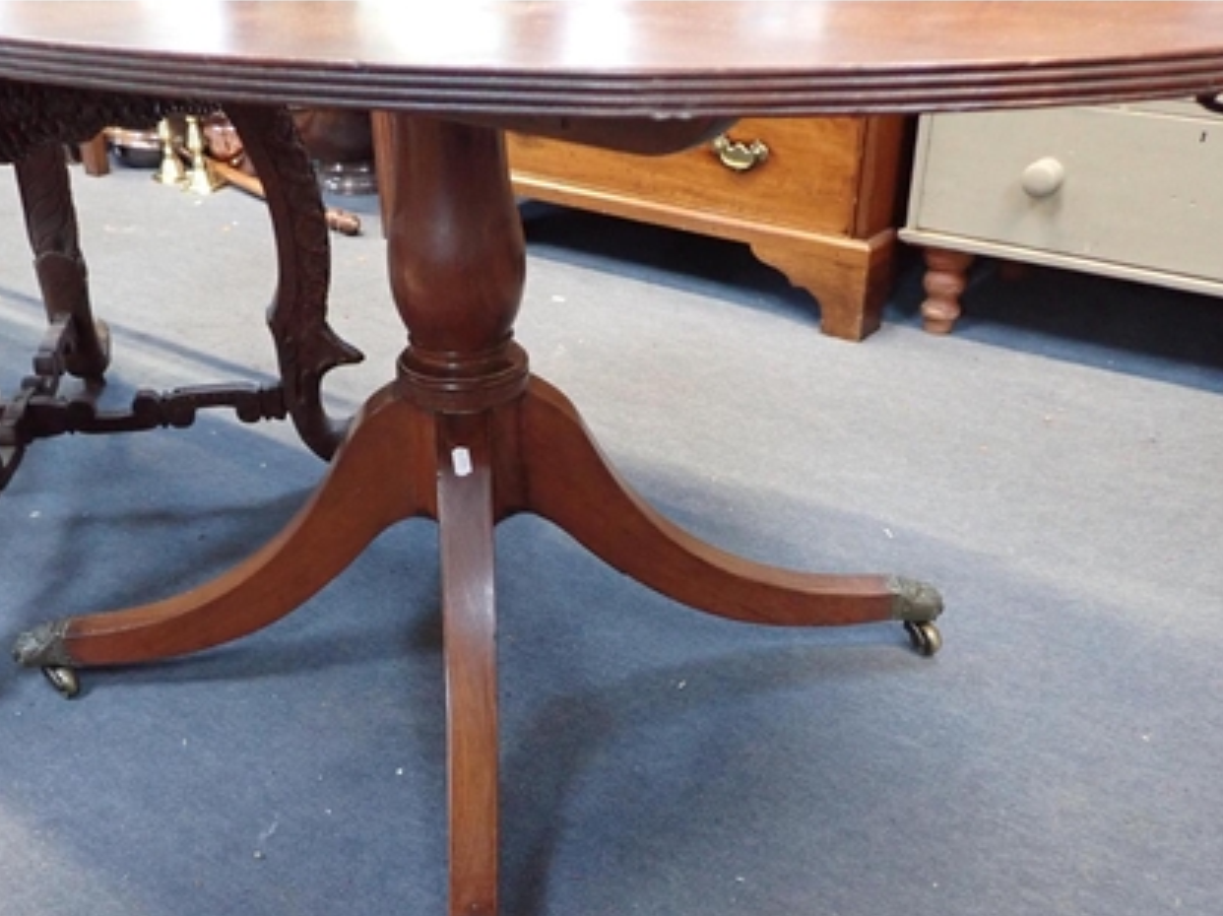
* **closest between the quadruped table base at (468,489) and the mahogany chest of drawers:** quadruped table base
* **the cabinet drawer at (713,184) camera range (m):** 2.9
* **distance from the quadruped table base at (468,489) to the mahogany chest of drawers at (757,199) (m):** 1.2
